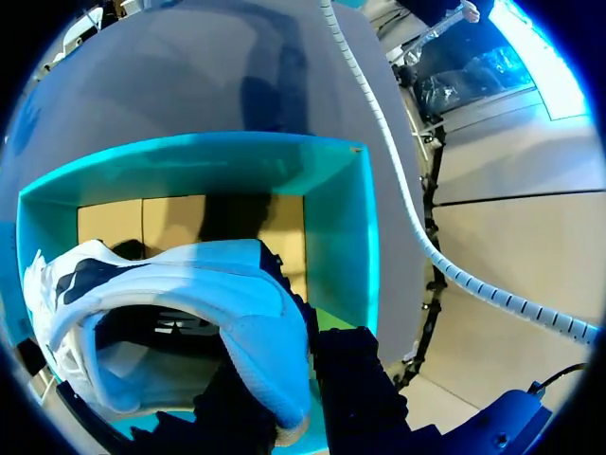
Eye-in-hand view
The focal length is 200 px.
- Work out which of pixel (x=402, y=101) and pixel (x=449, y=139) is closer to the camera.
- Pixel (x=402, y=101)
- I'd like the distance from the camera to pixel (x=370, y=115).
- Approximately 29.4 cm
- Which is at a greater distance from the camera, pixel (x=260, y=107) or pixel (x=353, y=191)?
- Pixel (x=260, y=107)
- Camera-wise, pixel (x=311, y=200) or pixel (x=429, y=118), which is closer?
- Pixel (x=311, y=200)
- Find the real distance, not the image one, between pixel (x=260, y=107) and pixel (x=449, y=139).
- Approximately 183.1 cm
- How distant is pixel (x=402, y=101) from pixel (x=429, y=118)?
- Approximately 166.2 cm
